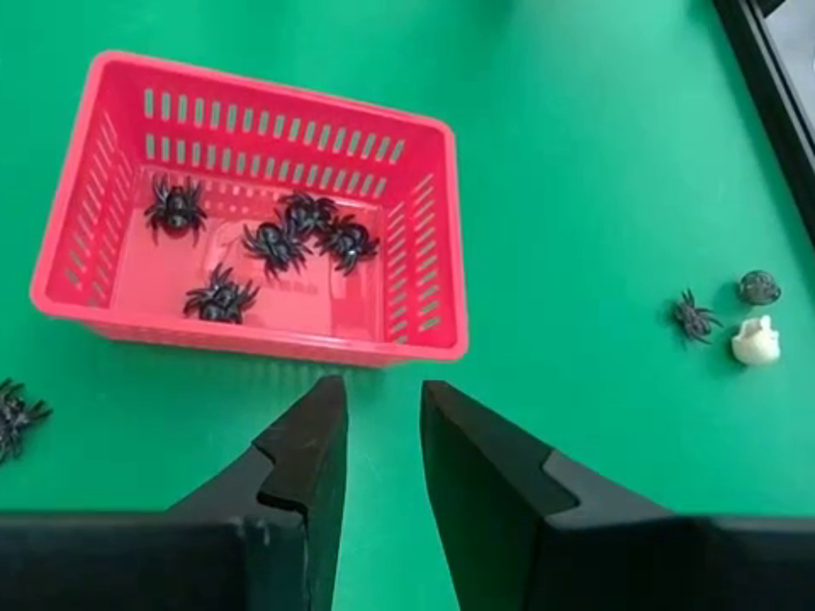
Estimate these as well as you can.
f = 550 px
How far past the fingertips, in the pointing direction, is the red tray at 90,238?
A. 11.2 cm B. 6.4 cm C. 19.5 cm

A. 11.2 cm

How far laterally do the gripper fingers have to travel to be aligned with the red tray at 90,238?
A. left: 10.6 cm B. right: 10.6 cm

A. left: 10.6 cm

